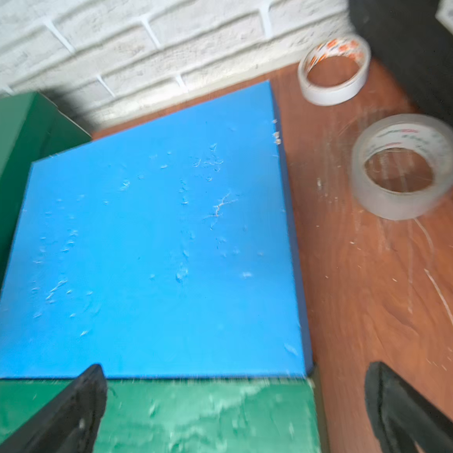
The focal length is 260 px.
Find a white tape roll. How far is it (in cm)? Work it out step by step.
Position in the image: (421, 133)
Edges: (366, 129), (440, 197)
Apparent size = sqrt((440 - 366)**2 + (197 - 129)**2) = 100 px
Real size ~ 9.9 cm
Depth = focal length * real size / apparent size = 260 * 9.9 / 100 = 25.7 cm
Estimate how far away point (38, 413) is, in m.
0.065
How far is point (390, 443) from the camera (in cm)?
8.3
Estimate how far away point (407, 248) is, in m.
0.286
